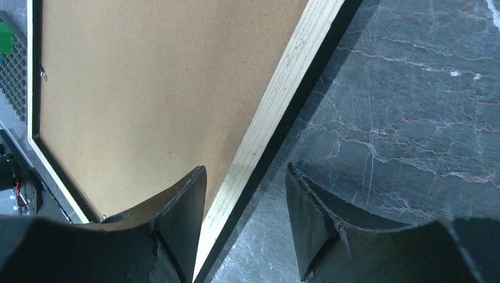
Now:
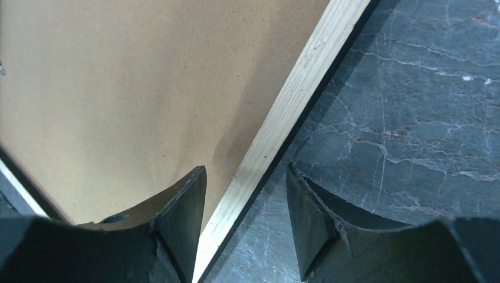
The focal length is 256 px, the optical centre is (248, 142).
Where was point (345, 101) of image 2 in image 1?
[333, 100]
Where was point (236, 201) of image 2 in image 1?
[230, 197]
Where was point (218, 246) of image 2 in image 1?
[215, 240]
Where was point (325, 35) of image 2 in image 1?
[305, 34]
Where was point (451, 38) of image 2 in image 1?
[437, 32]
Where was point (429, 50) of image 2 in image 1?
[415, 45]
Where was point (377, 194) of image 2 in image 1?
[366, 194]
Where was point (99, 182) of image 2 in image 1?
[118, 176]
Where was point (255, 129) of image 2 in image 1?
[248, 127]
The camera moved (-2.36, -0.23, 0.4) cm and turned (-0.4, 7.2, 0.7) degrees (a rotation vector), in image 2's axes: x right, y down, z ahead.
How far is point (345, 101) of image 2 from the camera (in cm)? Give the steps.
Match in image 1: (333, 100)
Lens distortion: small
Corrected for the turn = (333, 100) rotated by (0.4, -7.2, -0.7) degrees = (298, 99)
Parallax in x = 298 - 345 = -47 px
Pixels from centre = 298 - 248 = 50 px
Depth = (focal length × move right - pixels from centre × move ahead) / parallax = (256 × (-2.36) - 50 × 0.4) / (-47) = (-604.16 - 20) / (-47) = -624.16 / (-47) = 13.3 cm
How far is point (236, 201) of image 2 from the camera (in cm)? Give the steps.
Match in image 1: (230, 197)
Lens distortion: small
Corrected for the turn = (230, 197) rotated by (0.4, -7.2, -0.7) degrees = (198, 196)
Parallax in x = 198 - 236 = -38 px
Pixels from centre = 198 - 248 = -50 px
Depth = (focal length × move right - pixels from centre × move ahead) / parallax = (256 × (-2.36) - (-50) × 0.4) / (-38) = (-604.16 - (-20)) / (-38) = -584.16 / (-38) = 15.4 cm
